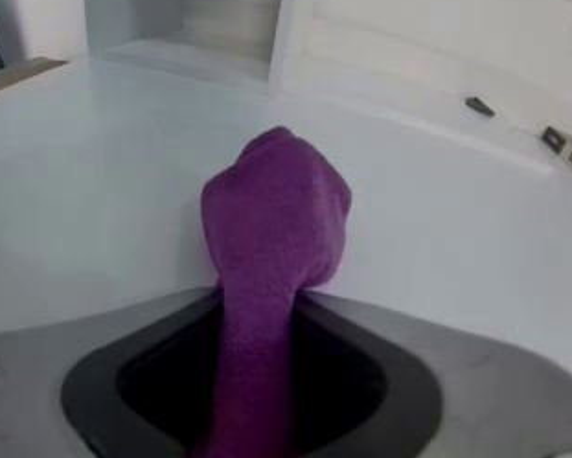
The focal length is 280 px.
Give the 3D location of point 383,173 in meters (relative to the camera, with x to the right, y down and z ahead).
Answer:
(0.085, -0.045, 0.234)

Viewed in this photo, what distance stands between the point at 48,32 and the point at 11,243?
849mm

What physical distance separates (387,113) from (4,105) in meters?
0.430

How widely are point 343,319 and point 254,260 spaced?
36 mm

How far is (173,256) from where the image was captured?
142 millimetres

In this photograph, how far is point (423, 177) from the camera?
0.800ft

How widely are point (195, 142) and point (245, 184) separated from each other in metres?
0.125

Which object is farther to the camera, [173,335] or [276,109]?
[276,109]

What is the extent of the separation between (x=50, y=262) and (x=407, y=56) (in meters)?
0.548

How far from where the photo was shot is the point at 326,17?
39.5 centimetres

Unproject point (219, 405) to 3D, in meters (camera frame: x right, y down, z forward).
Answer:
(-0.022, 0.063, 0.094)

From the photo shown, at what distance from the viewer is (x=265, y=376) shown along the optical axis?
9.4 cm

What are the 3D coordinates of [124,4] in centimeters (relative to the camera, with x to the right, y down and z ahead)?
(-23.4, -31.1, 27.2)

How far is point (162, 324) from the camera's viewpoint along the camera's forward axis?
0.263 ft

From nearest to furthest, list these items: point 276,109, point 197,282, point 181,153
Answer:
point 197,282 < point 181,153 < point 276,109

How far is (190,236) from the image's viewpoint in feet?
0.498

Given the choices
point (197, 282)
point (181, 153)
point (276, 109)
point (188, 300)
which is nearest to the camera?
point (188, 300)

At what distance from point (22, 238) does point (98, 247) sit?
4.6cm

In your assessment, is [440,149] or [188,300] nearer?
[188,300]

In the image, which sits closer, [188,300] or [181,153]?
[188,300]

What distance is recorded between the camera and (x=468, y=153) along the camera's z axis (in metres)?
0.301

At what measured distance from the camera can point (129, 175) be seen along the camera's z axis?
169mm

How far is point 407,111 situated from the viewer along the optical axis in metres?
0.317
